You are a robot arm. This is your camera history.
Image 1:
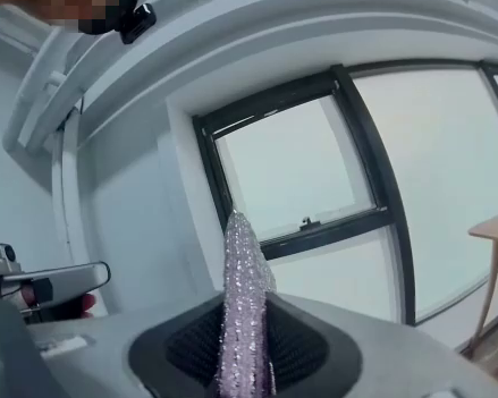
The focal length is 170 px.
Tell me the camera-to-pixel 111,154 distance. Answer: 32.1 inches
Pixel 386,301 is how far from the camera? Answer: 30.3 inches
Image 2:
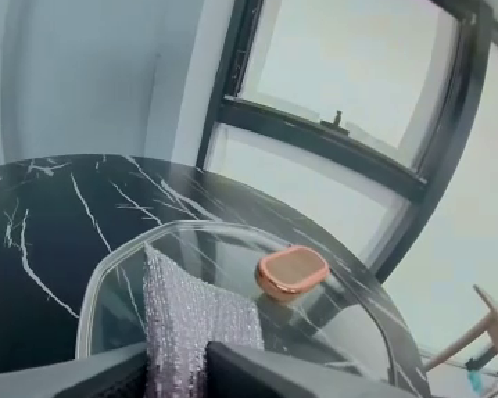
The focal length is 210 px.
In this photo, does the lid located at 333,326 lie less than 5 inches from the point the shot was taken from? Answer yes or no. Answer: No
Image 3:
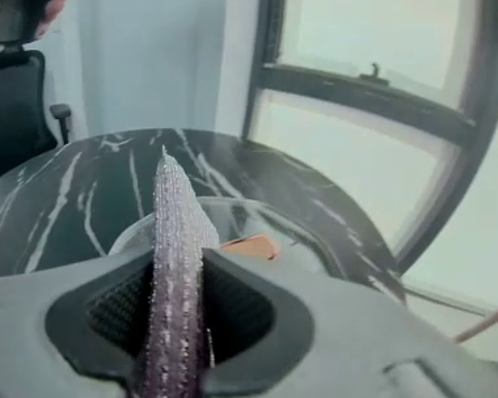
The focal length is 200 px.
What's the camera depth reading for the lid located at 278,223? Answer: 13.4 inches
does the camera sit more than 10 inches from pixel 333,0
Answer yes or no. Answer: Yes
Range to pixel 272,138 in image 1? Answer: 37.6 inches
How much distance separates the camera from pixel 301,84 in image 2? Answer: 31.6 inches
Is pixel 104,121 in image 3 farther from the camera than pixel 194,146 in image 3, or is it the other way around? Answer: Pixel 104,121 in image 3
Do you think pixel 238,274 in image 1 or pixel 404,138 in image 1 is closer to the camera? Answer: Pixel 238,274 in image 1
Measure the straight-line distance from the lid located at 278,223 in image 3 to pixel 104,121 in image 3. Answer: 42.0 inches
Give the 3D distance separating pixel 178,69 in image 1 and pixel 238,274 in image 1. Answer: 40.1 inches
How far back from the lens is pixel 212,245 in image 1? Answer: 29.9 inches
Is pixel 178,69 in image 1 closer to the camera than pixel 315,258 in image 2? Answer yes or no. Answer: No
